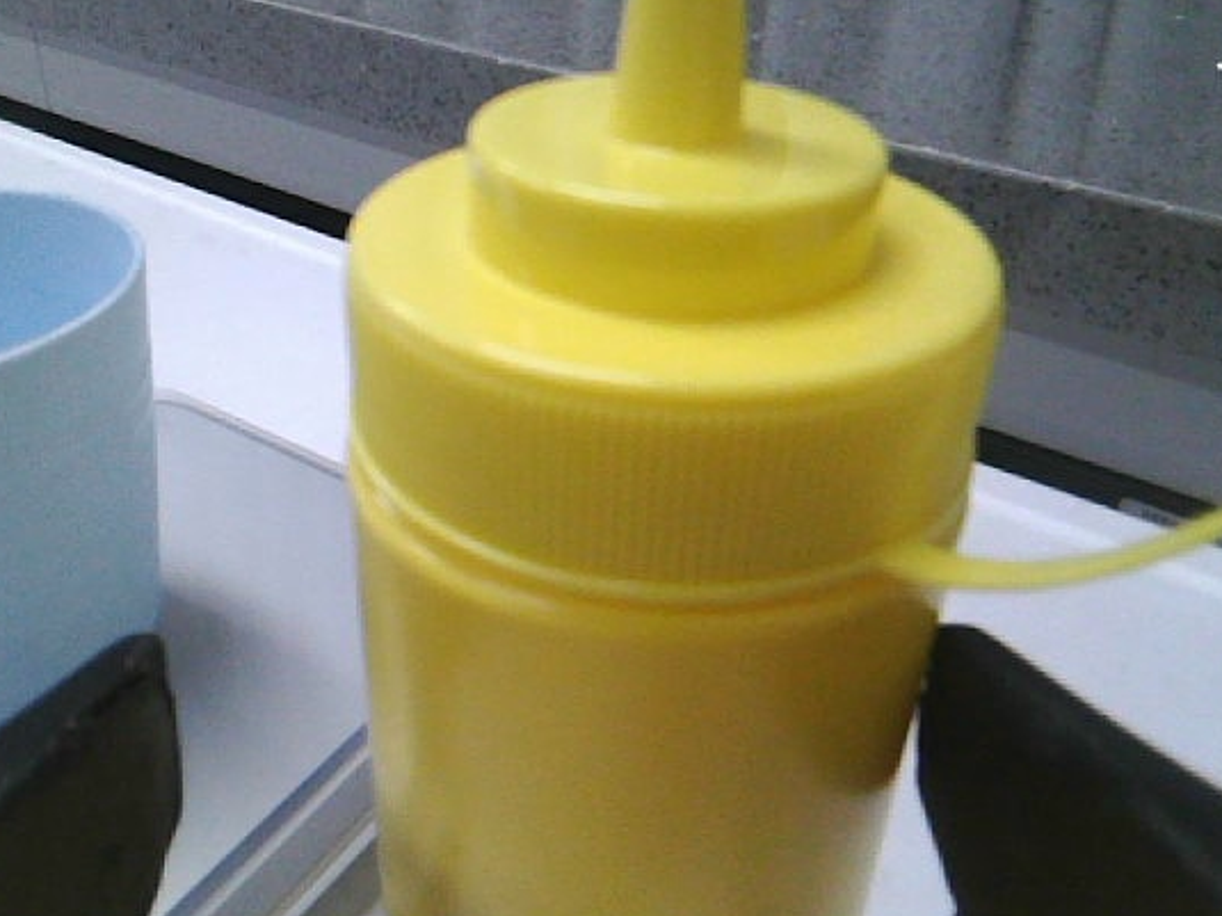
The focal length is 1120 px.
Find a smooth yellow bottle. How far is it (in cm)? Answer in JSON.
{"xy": [674, 348], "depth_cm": 8.6}
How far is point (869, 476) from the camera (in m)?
0.09
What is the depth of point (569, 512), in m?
0.09
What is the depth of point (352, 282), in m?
0.10
